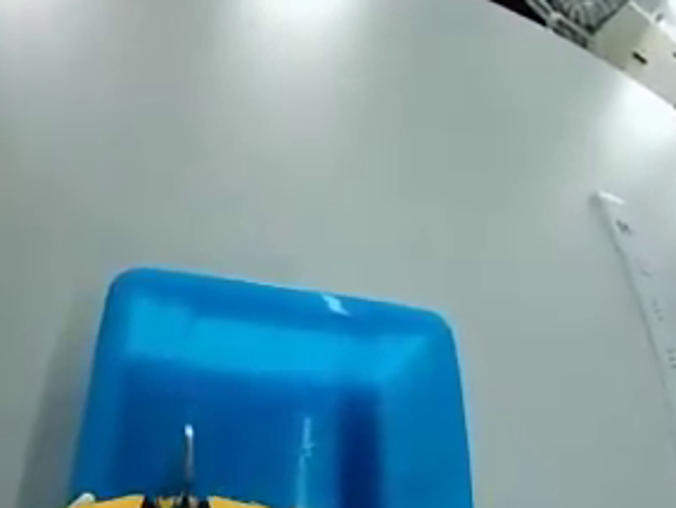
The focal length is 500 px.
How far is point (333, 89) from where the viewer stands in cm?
36.1

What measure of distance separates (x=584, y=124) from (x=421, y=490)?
0.506m

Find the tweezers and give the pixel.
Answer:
[186,466]

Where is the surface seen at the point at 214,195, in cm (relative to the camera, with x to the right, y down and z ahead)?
(-6.3, -3.0, 25.3)

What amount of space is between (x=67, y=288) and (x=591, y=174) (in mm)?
462

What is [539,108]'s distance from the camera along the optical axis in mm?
495

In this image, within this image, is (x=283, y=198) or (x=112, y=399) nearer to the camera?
(x=112, y=399)

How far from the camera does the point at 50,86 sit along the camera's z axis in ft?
0.873

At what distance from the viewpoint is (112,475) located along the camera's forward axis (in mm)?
152

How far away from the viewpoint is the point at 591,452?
0.808ft

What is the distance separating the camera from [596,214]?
0.402 meters

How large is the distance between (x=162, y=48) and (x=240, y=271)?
202 millimetres

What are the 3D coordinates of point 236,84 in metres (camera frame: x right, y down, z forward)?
(-0.065, -0.116, 0.324)

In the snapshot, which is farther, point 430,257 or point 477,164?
point 477,164

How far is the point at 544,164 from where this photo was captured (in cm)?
41.4

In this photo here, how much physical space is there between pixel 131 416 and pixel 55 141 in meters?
0.165

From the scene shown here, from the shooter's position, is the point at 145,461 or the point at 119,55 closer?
the point at 145,461

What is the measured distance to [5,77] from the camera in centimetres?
25.9
